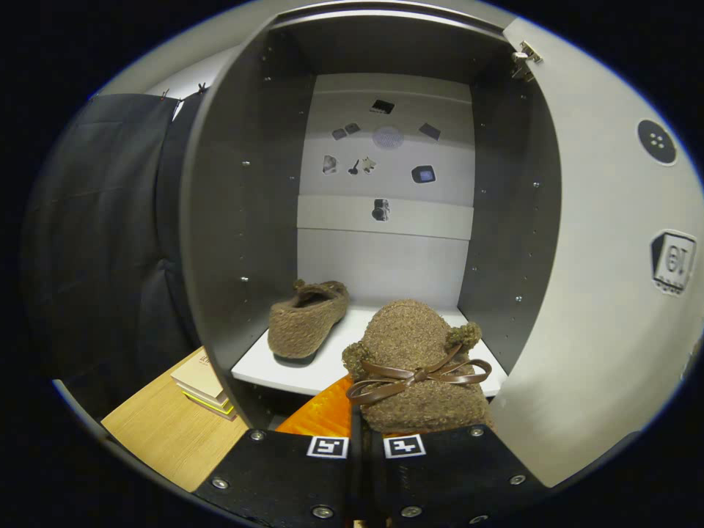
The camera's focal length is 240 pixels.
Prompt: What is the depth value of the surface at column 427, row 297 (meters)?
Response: The range from the camera to the surface at column 427, row 297 is 0.450m.

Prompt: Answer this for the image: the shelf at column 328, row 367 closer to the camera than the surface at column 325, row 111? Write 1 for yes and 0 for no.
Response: 1

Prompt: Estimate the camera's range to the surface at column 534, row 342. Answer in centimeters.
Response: The estimated depth of the surface at column 534, row 342 from the camera is 16.6cm.

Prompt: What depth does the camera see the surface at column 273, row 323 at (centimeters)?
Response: The range from the camera to the surface at column 273, row 323 is 24.6cm.

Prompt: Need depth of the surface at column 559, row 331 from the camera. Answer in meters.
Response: The surface at column 559, row 331 has a depth from the camera of 0.133m.

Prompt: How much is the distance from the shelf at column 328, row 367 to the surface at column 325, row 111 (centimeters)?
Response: Measured point to point, the shelf at column 328, row 367 and the surface at column 325, row 111 are 52.6cm apart.

